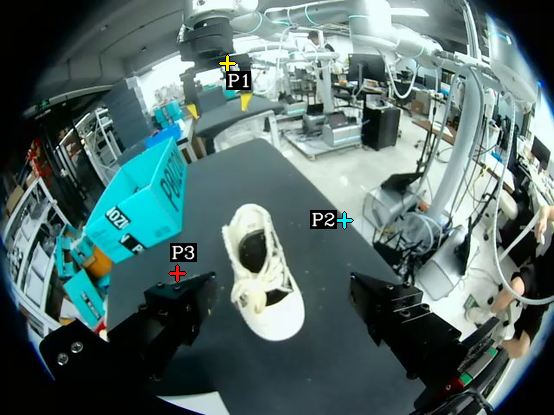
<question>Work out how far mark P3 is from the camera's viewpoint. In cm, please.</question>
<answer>~34.2 centimetres.</answer>
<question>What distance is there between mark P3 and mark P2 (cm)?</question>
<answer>~38.4 centimetres.</answer>
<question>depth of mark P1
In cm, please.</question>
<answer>~21.2 centimetres.</answer>
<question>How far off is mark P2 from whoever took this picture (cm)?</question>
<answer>~38.0 centimetres.</answer>
